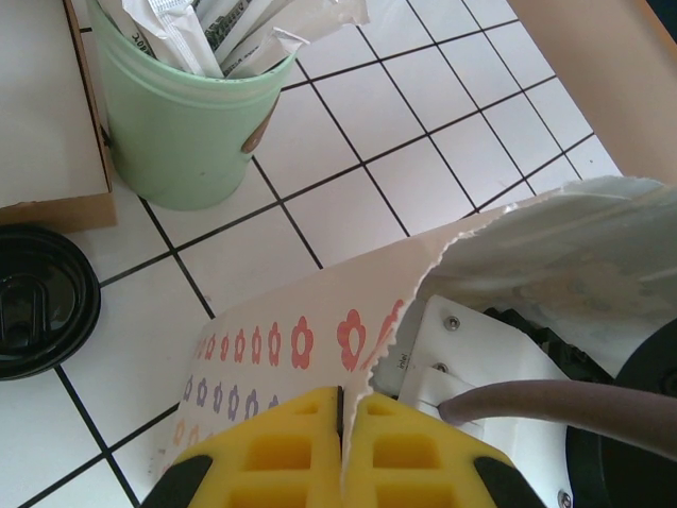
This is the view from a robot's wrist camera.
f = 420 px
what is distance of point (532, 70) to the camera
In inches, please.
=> Approximately 23.3 in.
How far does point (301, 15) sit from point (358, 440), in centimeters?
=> My estimate is 18.4 cm.
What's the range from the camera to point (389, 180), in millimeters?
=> Approximately 425 mm.
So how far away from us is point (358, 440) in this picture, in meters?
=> Around 0.069 m.
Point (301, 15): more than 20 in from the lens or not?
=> No.
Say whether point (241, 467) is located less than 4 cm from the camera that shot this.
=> No.
